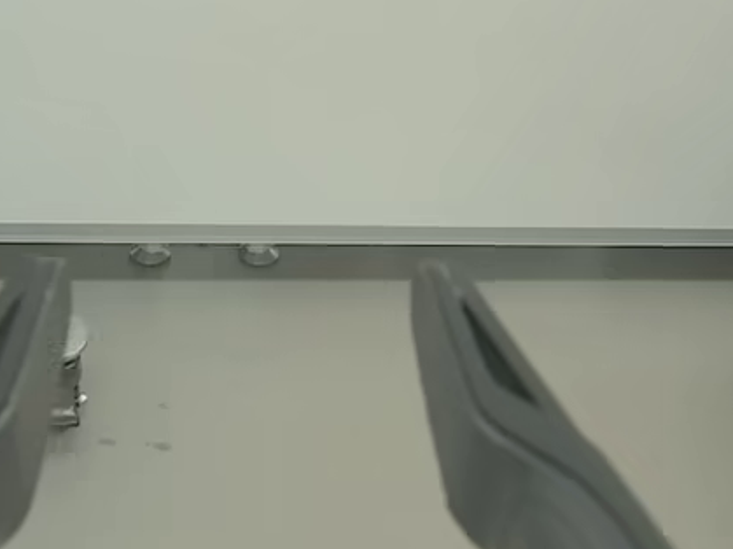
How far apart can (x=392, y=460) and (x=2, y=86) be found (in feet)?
1.324

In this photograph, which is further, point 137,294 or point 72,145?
point 137,294

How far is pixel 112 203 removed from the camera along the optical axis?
675 millimetres

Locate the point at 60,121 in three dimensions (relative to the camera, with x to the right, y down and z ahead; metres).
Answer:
(-0.227, -0.116, 0.616)

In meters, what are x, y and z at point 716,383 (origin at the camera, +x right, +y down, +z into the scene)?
(0.299, 0.093, 0.802)

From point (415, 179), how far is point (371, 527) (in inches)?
11.06

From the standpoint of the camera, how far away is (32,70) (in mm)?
583

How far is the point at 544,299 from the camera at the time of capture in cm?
84.7

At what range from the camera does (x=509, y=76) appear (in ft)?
2.230

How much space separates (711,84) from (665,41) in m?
0.065

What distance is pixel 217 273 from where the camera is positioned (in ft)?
2.595

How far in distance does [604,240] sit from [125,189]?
17.06 inches

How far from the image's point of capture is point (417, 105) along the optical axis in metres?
0.678

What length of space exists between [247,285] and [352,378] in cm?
13.7

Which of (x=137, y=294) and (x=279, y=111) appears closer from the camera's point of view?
(x=279, y=111)

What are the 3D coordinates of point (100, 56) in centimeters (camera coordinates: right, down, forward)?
(-18.7, -15.7, 58.8)

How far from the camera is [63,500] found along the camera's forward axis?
1.912 ft

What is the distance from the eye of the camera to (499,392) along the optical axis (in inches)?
3.54

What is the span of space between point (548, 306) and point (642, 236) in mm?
104

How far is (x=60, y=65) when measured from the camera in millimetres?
587
